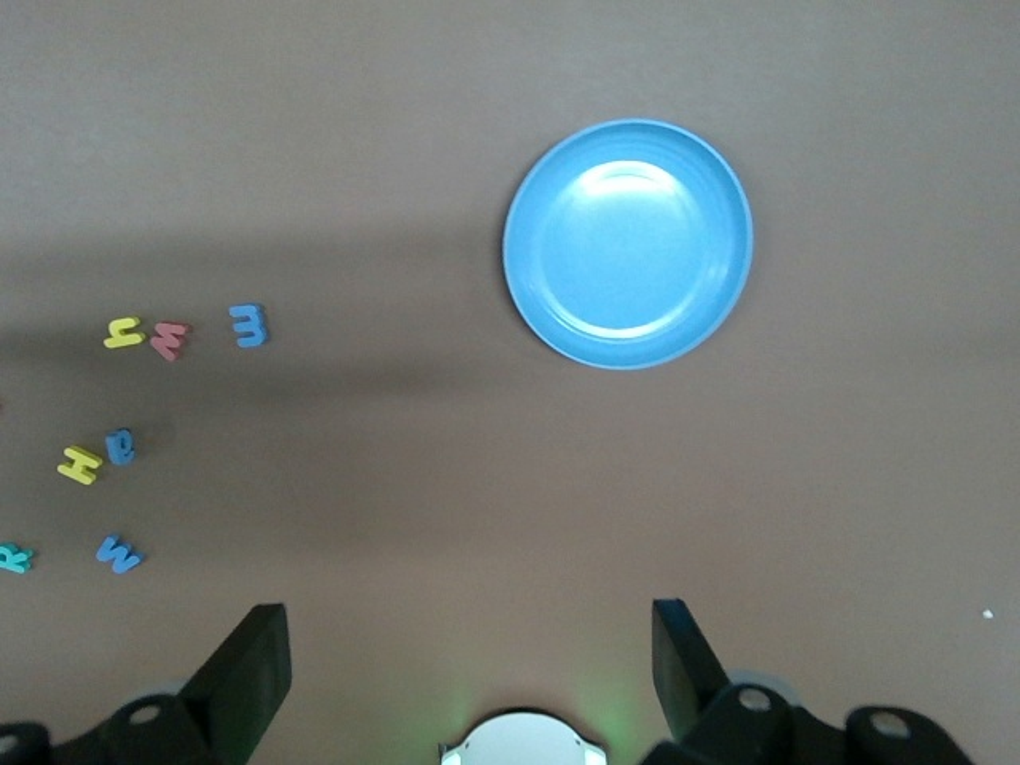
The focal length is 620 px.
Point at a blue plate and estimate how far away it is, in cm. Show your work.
Pixel: (630, 246)
Edges: (502, 244), (753, 244)
Span in the image = 753 - 502 = 251 px
Real span ≈ 19.7 cm
Distance = focal length · real span / span in the image = 620 · 19.7 / 251 = 48.7 cm
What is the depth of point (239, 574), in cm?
62.1
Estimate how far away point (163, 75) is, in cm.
46.9
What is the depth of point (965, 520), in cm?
59.5
